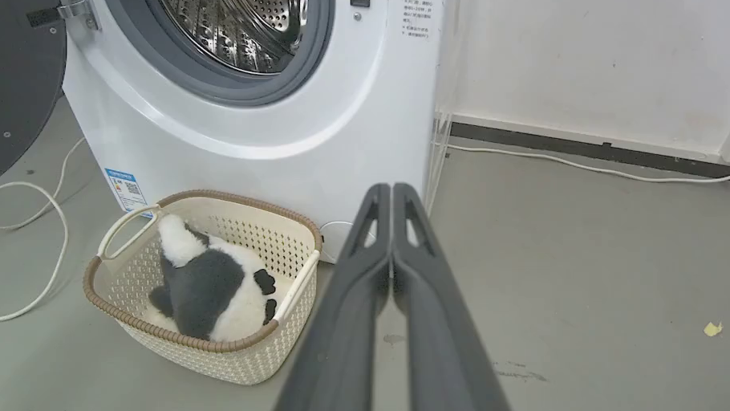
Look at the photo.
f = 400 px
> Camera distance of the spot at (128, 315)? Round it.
approximately 50cm
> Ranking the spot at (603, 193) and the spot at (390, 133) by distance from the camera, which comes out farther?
the spot at (603, 193)
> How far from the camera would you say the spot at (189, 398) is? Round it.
approximately 58cm
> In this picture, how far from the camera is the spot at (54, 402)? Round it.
approximately 57cm
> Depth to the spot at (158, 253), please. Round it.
approximately 67cm
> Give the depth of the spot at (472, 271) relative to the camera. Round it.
approximately 74cm
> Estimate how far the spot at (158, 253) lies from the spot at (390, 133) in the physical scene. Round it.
approximately 45cm
